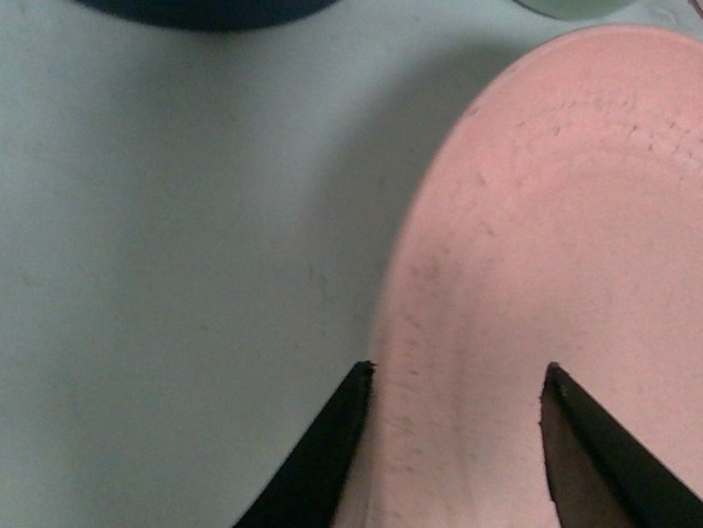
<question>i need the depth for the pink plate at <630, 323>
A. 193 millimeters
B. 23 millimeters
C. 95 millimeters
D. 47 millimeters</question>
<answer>A.</answer>
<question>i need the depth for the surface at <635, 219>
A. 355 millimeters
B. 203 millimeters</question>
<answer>B.</answer>
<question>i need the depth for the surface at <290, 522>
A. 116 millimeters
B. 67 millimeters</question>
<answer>B.</answer>
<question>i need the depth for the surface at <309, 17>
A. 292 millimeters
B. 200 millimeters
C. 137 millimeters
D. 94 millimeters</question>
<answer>B.</answer>
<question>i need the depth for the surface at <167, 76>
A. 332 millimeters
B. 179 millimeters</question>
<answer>B.</answer>
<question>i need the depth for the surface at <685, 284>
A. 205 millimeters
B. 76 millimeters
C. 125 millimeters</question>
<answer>A.</answer>
